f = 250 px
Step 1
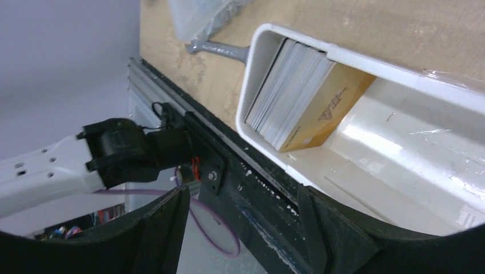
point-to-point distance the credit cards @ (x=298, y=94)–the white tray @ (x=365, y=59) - 2 inches.
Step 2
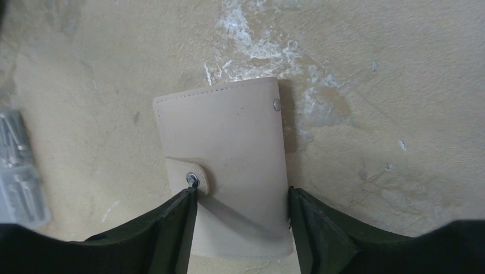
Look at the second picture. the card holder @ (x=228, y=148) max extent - 4 inches.
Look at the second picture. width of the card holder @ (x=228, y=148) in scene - 3 inches.
